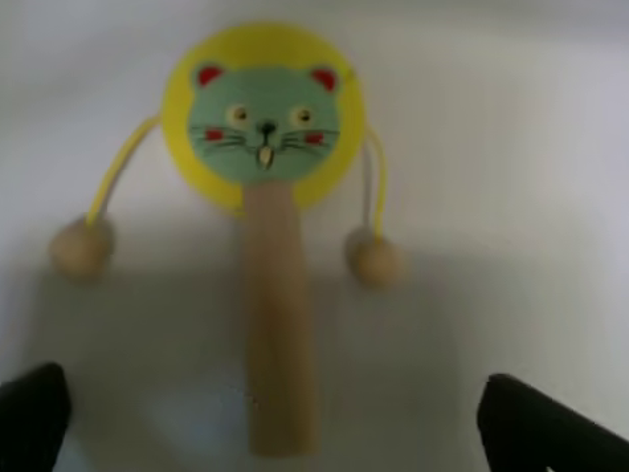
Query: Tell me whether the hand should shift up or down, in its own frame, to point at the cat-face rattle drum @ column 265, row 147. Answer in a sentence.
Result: In gripper coordinates, pointing straight at the cat-face rattle drum @ column 265, row 147 requires the gripper to move up.
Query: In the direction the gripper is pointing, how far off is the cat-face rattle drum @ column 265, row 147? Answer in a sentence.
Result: The cat-face rattle drum @ column 265, row 147 lies ahead of the gripper tips, along the gripper axis, by 0.031 m.
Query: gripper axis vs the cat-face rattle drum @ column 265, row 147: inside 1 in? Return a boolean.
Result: false
